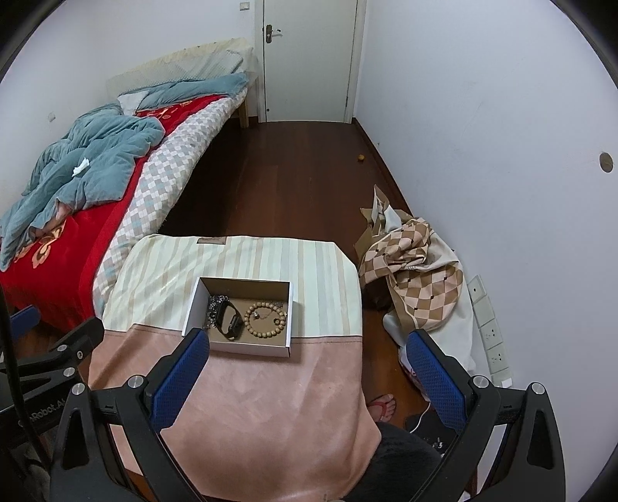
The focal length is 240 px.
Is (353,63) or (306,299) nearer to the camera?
(306,299)

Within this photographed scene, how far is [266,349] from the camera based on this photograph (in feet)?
1.20

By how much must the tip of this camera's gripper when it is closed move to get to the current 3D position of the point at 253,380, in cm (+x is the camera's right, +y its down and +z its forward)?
(-9.7, 17.3, 25.0)

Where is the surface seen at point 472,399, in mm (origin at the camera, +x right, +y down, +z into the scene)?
(59, 49, 59)

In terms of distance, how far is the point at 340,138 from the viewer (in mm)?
1910

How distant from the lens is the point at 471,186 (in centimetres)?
70.0

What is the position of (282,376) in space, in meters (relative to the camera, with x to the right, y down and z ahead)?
(-0.043, 0.202, 0.386)

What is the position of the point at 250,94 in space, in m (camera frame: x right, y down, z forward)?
(-0.543, -1.603, 1.812)

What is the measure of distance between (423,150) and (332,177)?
65.6 centimetres

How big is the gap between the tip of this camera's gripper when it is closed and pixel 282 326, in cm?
32.5

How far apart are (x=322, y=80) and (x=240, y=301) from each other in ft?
7.26

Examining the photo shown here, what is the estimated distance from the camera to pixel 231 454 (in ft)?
0.96

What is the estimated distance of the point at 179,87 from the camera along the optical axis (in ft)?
4.44

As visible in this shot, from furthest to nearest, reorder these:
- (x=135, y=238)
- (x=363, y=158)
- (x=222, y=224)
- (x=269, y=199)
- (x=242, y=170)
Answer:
(x=363, y=158)
(x=242, y=170)
(x=269, y=199)
(x=222, y=224)
(x=135, y=238)

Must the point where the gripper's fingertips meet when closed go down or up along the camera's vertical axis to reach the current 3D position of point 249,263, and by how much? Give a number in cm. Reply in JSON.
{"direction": "up", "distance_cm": 3.3}

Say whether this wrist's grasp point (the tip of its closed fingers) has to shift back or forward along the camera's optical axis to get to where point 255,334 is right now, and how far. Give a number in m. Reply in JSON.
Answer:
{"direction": "forward", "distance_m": 0.294}

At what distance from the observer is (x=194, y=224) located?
121.4 centimetres

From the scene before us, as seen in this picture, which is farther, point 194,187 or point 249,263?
point 194,187

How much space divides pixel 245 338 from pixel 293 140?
1.84m

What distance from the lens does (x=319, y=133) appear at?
1.95 metres

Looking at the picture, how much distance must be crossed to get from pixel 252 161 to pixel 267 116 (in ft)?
2.77

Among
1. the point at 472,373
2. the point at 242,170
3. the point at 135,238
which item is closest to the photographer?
the point at 135,238

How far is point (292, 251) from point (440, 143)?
0.86 metres

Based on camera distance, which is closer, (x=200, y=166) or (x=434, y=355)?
(x=434, y=355)

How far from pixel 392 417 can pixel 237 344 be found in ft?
2.28

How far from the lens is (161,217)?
2.166 feet

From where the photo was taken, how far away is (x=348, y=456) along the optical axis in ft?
0.99
